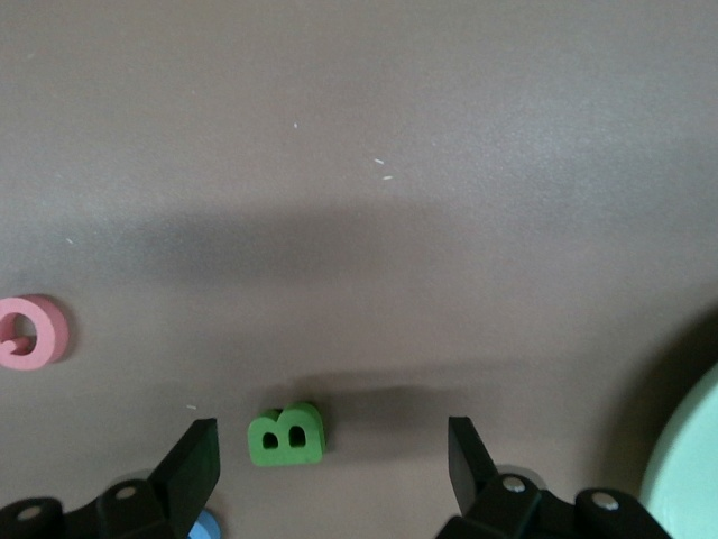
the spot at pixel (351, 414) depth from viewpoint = 19 centimeters.
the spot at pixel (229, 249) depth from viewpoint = 18 centimeters.
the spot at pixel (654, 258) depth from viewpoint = 17 centimeters.
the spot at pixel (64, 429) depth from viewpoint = 20 centimeters.
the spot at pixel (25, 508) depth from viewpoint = 10 centimeters.
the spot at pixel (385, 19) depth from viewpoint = 16 centimeters.
